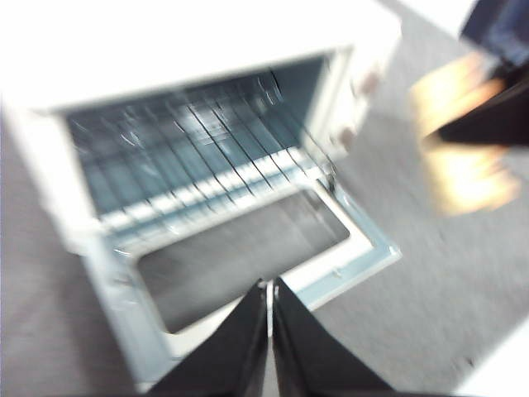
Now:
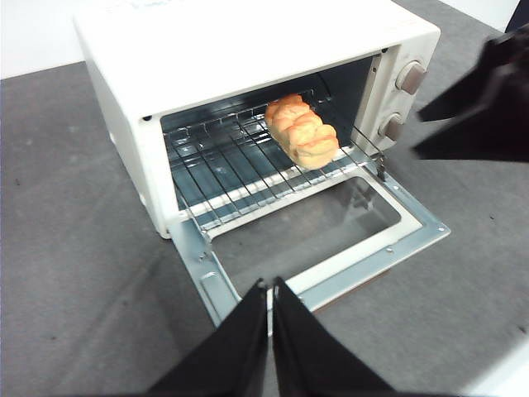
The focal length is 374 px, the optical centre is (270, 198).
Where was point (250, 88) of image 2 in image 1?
[179, 82]
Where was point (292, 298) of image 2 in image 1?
on the gripper
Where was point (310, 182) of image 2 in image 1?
[254, 191]
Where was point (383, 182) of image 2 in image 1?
[335, 196]
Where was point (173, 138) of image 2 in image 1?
[94, 131]
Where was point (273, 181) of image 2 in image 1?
[208, 188]
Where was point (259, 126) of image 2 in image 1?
[196, 121]
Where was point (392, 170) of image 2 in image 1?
[343, 180]
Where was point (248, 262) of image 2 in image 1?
[177, 285]
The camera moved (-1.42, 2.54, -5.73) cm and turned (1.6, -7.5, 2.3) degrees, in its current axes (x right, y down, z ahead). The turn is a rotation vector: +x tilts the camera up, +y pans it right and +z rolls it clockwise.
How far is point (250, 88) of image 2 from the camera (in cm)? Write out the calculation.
In image 1: (179, 82)
Lens distortion: small
Without the rotation = (179, 82) rotated by (-1.6, 7.5, -2.3) degrees = (226, 99)
Parallax in x = 226 - 250 = -24 px
Pixels from centre = 226 - 270 = -44 px
Depth = (focal length * move right - pixels from centre * move ahead) / parallax = (374 * (-1.42) - (-44) * (-5.73)) / (-24) = (-531.08 - 252.12) / (-24) = -783.2 / (-24) = 32.6 cm
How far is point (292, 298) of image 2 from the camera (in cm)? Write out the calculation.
In image 1: it moves with the camera, so can't triangulate
Depth by eye: about 10.3 cm
